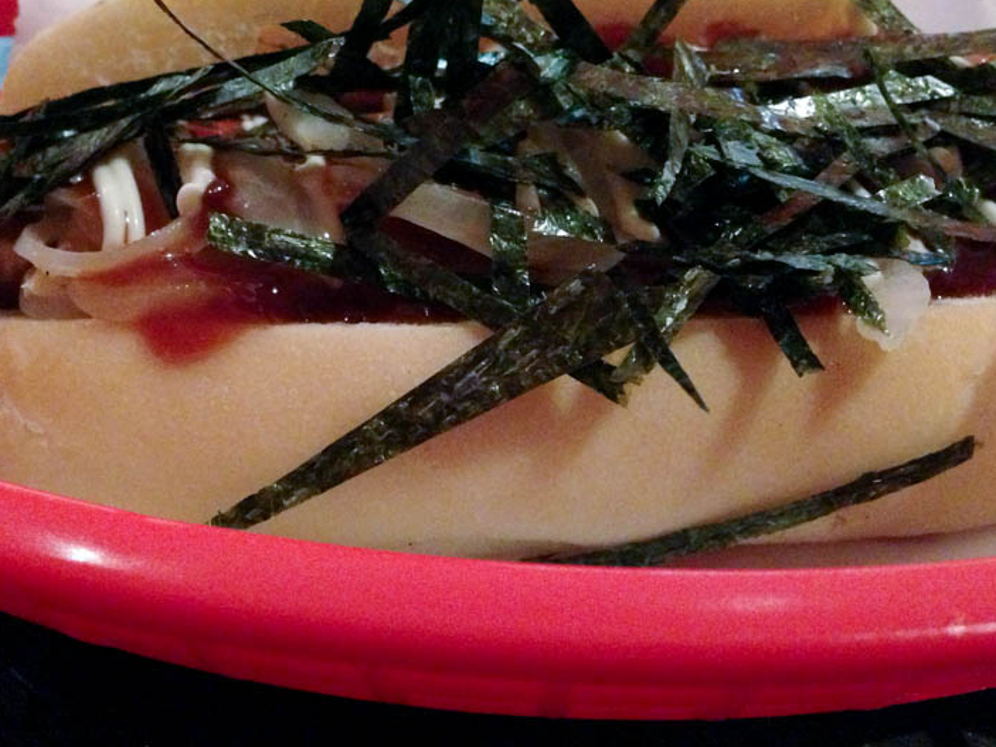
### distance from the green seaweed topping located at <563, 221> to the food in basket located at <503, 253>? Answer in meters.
Straight line: 0.008 metres.

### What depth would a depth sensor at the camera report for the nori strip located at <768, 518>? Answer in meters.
0.154 metres.

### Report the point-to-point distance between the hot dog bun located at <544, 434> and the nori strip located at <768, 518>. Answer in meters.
Estimated: 0.029 metres.

